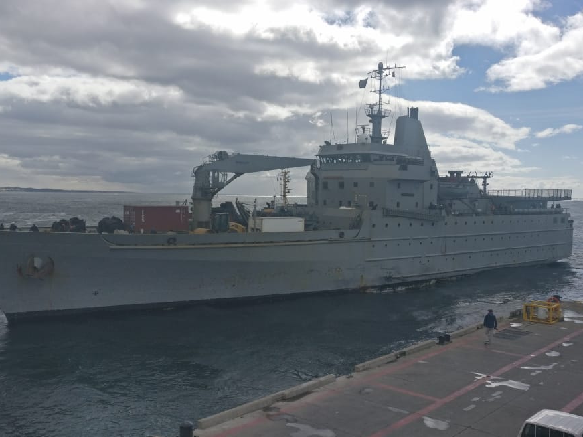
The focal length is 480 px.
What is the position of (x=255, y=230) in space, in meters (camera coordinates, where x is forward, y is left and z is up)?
(26.25, 1.99, -0.66)

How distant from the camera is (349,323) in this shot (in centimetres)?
2364

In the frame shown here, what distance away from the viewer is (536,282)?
37.1 meters

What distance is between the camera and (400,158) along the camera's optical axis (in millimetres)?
33558

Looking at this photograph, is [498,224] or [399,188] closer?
[399,188]

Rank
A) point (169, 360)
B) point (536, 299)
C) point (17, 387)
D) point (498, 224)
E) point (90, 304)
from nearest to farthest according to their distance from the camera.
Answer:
point (17, 387) → point (169, 360) → point (90, 304) → point (536, 299) → point (498, 224)

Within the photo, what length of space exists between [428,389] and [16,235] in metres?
17.8

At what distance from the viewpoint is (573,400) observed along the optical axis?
1123 centimetres

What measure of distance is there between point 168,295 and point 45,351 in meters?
6.23

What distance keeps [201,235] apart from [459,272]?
21.1 metres

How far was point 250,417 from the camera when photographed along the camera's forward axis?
32.1ft

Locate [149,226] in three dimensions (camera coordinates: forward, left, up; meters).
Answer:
(24.29, 7.26, -0.41)

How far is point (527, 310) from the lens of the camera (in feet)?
62.9

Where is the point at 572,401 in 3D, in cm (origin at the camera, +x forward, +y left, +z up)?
(1118, -644, -419)

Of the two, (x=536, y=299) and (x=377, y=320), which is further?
(x=536, y=299)

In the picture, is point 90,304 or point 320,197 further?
point 320,197

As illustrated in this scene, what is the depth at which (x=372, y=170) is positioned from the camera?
104 feet

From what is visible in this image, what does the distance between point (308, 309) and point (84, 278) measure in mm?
11404

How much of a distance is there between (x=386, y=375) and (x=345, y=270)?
16.0 m

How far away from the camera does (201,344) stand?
1977 centimetres

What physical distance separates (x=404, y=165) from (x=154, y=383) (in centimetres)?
2187

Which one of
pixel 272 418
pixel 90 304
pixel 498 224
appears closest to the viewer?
pixel 272 418

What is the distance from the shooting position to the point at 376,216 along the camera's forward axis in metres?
29.3
